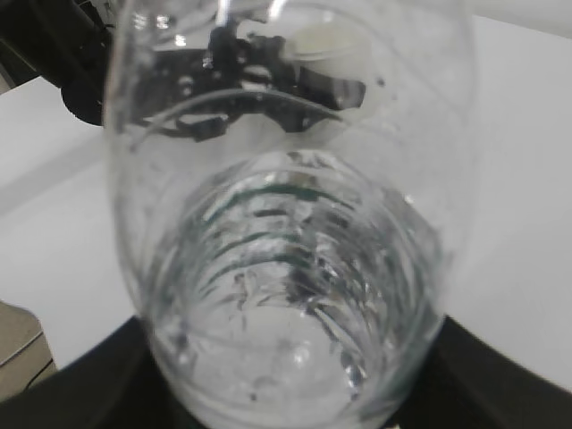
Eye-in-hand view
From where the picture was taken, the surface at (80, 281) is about 37.1 cm away.
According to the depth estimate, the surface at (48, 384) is 7.0 cm from the camera.
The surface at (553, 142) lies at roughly 37.0 cm from the camera.
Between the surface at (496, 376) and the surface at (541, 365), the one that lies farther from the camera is the surface at (541, 365).
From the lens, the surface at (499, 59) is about 47.1 cm away.
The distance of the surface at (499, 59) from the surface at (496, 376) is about 47.7 cm.
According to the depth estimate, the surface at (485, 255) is 30.9 cm from the camera.
